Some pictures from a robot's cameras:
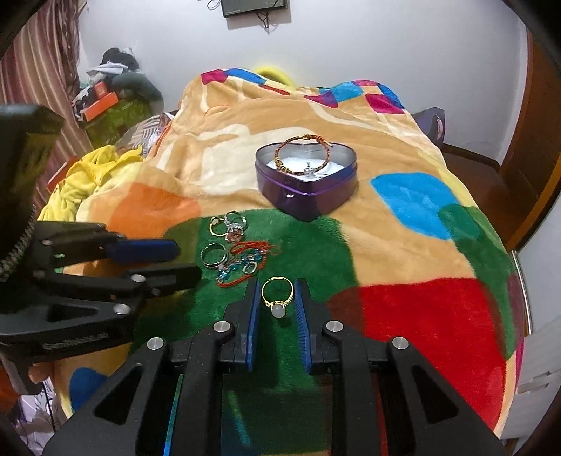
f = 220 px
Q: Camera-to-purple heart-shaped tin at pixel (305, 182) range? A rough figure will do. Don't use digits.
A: fifteen centimetres
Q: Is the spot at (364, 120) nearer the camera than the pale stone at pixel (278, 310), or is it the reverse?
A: the pale stone at pixel (278, 310)
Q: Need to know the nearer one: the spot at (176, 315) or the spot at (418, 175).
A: the spot at (176, 315)
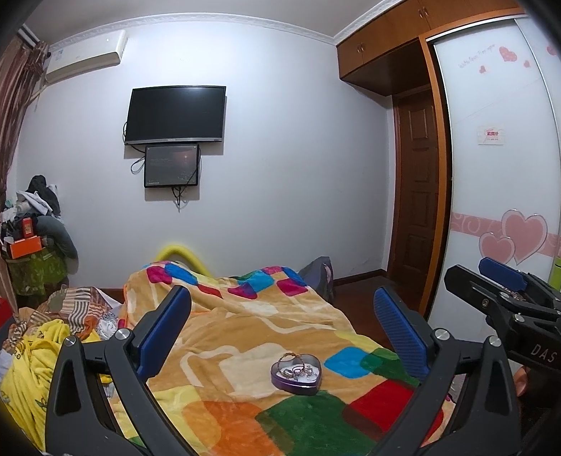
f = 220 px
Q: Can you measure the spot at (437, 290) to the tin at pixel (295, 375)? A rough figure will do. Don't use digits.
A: one hundred seventeen centimetres
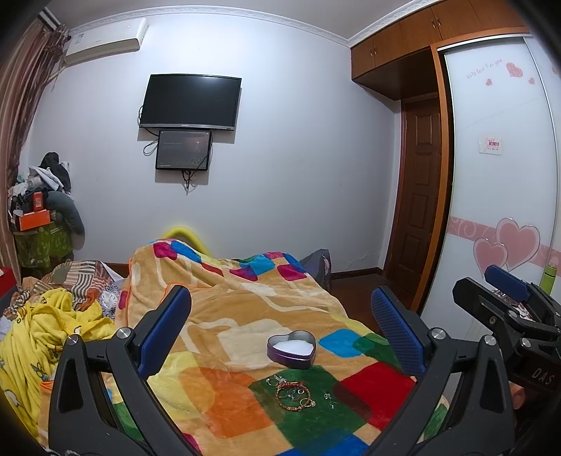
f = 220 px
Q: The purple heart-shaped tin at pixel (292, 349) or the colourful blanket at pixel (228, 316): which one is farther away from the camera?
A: the colourful blanket
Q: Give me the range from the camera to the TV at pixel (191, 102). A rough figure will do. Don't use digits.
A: one hundred twenty-eight centimetres
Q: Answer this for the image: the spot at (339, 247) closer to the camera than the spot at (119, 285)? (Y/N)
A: N
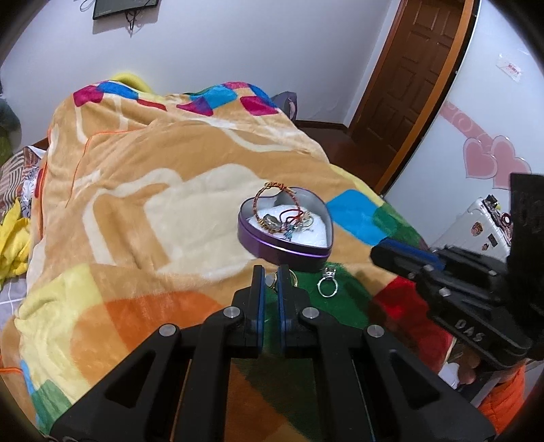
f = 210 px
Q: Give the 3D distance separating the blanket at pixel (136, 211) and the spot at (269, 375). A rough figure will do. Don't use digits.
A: twenty-one centimetres
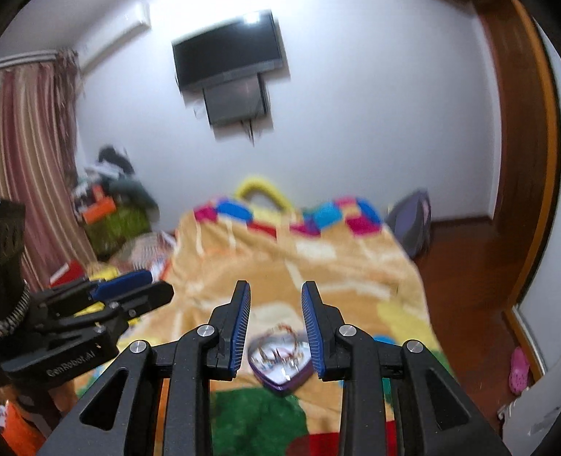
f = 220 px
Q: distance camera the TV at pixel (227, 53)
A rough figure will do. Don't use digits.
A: one hundred ten centimetres
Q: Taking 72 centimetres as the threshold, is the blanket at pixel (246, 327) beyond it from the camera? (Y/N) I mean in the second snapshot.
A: N
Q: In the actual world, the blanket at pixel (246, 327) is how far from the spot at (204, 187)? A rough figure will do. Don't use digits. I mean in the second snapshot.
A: one hundred twenty-two centimetres
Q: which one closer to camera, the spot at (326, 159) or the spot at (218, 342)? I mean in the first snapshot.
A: the spot at (218, 342)
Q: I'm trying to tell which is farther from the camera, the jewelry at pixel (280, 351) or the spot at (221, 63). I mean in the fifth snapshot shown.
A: the spot at (221, 63)
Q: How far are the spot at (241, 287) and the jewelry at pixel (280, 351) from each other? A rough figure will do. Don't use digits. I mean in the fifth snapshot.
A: twenty-four centimetres
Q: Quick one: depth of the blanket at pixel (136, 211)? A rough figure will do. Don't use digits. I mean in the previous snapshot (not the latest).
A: twenty centimetres
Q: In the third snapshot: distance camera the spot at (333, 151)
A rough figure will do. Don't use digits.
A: one hundred eighty-two centimetres
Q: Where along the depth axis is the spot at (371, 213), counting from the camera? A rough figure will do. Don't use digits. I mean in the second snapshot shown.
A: two hundred thirteen centimetres
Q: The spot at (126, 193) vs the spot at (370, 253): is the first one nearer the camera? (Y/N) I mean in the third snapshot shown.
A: Y
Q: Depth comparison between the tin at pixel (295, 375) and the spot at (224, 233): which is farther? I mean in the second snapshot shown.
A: the spot at (224, 233)
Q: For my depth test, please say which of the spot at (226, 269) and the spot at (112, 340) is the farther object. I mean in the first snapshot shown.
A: the spot at (226, 269)
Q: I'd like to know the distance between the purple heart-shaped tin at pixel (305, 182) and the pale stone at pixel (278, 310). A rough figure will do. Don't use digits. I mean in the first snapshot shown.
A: nine centimetres
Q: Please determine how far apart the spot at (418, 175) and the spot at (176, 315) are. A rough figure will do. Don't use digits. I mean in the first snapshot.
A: twenty-eight centimetres
